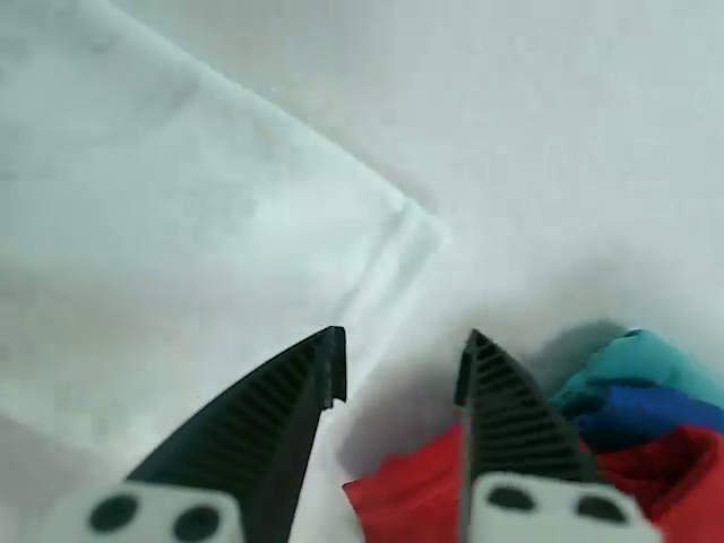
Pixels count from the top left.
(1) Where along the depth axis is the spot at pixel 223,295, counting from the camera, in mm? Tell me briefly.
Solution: Measured from the camera, the spot at pixel 223,295 is 206 mm away.
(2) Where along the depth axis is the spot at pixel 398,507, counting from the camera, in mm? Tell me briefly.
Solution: Measured from the camera, the spot at pixel 398,507 is 198 mm away.
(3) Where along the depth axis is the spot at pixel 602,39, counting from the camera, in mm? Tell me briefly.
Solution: Measured from the camera, the spot at pixel 602,39 is 182 mm away.
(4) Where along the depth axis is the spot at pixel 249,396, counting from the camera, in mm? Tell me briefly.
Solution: Measured from the camera, the spot at pixel 249,396 is 103 mm away.
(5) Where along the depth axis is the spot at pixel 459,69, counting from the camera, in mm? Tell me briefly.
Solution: Measured from the camera, the spot at pixel 459,69 is 183 mm away.
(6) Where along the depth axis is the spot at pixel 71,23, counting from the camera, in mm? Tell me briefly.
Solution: Measured from the camera, the spot at pixel 71,23 is 174 mm away.
